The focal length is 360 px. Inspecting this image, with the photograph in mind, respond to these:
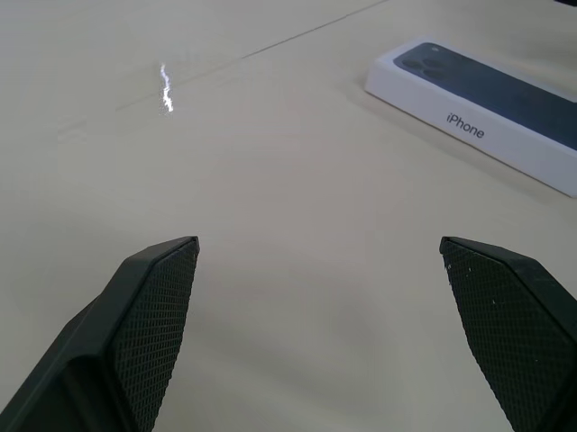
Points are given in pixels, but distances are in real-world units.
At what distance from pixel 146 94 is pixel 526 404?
271 mm

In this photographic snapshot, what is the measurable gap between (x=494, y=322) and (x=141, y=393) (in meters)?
0.07

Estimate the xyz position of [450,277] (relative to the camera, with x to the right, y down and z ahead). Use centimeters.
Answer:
(4.4, 1.6, 9.8)

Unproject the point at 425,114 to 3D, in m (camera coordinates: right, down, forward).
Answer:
(0.106, -0.082, 0.277)

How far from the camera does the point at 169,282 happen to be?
8.0cm

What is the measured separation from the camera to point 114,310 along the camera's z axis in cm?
6.1

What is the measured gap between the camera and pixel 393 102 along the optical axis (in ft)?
0.94

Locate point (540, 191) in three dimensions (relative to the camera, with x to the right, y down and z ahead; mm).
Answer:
(175, -20, 245)

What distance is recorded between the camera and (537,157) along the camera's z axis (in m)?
0.24

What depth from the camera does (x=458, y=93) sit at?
264 millimetres

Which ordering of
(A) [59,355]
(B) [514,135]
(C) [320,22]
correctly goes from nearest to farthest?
1. (A) [59,355]
2. (B) [514,135]
3. (C) [320,22]

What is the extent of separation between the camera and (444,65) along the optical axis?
11.58 inches

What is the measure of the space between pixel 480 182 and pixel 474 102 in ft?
0.21

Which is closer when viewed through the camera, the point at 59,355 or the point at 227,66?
the point at 59,355

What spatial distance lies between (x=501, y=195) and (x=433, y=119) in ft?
0.26

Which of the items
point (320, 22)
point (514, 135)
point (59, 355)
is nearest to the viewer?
point (59, 355)

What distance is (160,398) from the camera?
72 mm

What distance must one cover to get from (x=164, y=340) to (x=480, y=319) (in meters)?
0.07

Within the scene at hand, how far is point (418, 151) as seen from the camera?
9.98 inches

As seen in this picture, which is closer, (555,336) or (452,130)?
(555,336)

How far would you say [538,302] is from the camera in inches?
2.55

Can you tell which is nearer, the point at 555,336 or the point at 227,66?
the point at 555,336

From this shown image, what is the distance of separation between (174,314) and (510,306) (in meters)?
0.07
